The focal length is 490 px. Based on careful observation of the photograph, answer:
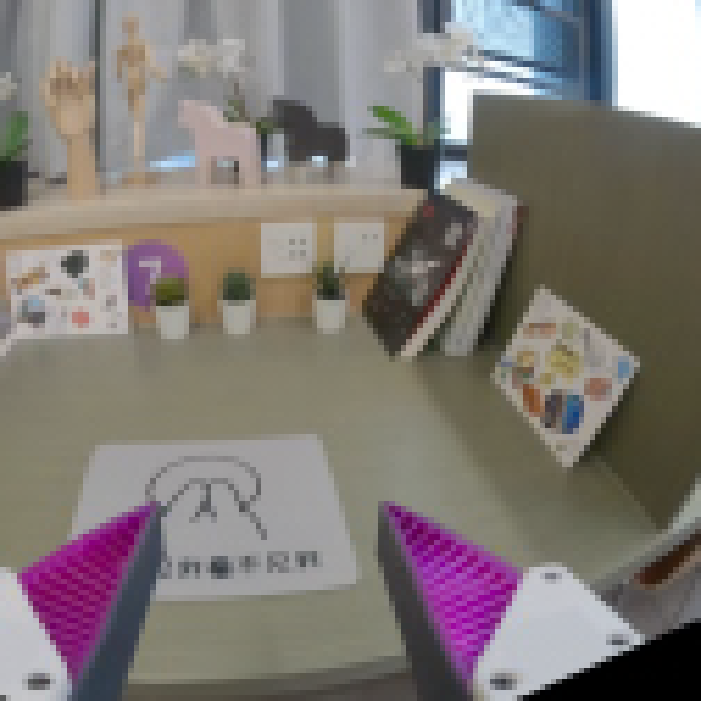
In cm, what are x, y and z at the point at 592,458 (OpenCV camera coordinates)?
(30.0, 13.2, 52.8)

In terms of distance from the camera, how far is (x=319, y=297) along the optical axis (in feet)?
2.514

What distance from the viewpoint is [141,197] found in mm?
687

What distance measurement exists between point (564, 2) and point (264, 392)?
151.9 cm

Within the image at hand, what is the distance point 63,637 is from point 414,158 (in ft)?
2.697

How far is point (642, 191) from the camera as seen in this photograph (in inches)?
16.84

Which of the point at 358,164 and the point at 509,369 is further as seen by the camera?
the point at 358,164

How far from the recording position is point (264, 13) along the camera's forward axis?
839 millimetres

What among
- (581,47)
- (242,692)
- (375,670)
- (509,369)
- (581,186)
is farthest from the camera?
(581,47)

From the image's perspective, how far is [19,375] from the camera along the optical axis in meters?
0.585

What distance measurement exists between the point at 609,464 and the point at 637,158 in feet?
1.124

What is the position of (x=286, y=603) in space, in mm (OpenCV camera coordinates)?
(-44, 207, 357)

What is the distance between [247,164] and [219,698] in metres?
0.727

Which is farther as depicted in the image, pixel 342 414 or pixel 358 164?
pixel 358 164

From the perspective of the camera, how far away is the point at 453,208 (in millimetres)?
682

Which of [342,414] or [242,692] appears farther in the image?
[342,414]

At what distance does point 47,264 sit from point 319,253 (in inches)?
17.41

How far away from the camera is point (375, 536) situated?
1.407ft

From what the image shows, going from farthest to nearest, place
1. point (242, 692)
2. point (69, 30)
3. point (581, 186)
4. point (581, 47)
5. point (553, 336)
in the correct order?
point (581, 47) → point (69, 30) → point (553, 336) → point (581, 186) → point (242, 692)

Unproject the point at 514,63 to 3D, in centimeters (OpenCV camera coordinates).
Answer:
(53.5, -83.4, 122.0)

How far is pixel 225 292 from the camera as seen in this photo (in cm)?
72.5

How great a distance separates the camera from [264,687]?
30.3 cm

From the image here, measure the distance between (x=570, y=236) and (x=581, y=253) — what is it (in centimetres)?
2.9
